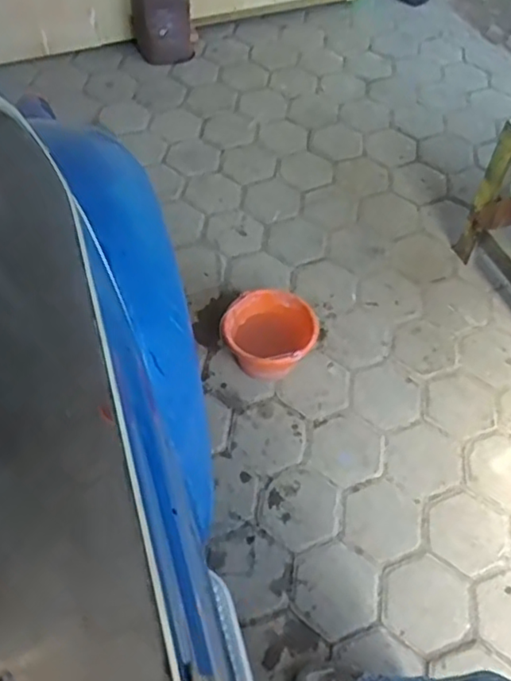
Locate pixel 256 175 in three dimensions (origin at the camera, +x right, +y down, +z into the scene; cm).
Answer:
(0.3, -57.4, 217.1)

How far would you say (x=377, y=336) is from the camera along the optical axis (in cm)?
182.1

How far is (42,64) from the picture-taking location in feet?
7.742

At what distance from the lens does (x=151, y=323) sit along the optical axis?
3.174 feet

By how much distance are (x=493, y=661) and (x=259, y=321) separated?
36.86 inches

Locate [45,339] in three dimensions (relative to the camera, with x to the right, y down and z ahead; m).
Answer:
(-0.164, -0.001, 0.496)

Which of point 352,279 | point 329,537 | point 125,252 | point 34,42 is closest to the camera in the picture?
point 125,252

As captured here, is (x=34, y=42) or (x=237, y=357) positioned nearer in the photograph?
(x=237, y=357)

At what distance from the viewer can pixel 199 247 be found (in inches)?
75.40

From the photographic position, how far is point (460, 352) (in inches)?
70.26

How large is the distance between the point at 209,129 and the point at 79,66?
578 mm

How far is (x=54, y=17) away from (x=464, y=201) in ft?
5.204

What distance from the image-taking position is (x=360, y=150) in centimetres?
220.7

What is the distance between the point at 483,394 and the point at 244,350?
673mm

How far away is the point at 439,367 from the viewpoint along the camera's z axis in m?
1.763

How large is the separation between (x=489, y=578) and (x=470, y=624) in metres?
0.121

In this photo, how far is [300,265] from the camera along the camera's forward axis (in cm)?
195.5

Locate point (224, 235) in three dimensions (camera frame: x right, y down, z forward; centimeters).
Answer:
(-9.9, -33.6, 200.7)

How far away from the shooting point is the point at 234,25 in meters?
2.576

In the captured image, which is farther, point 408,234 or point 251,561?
point 408,234

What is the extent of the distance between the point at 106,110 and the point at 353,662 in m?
1.895

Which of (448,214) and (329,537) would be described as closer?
(329,537)

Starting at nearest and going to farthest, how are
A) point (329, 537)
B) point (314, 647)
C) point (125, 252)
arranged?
point (125, 252) → point (314, 647) → point (329, 537)
